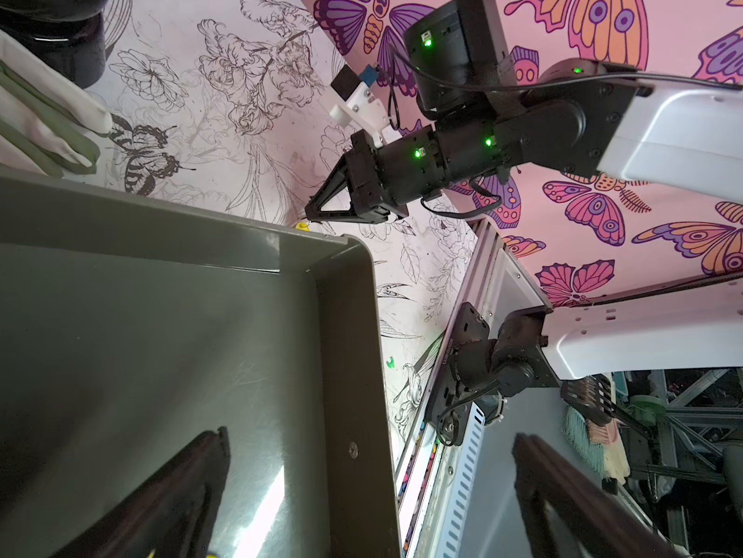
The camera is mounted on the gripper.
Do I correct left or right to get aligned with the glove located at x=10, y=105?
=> Left!
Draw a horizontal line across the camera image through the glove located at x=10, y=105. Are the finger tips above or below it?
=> In the camera image, the finger tips are below the glove located at x=10, y=105.
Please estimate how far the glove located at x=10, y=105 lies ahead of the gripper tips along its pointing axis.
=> I'd say 18.9 cm.
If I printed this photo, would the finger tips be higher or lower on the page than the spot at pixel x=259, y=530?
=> The finger tips are higher in the photo.
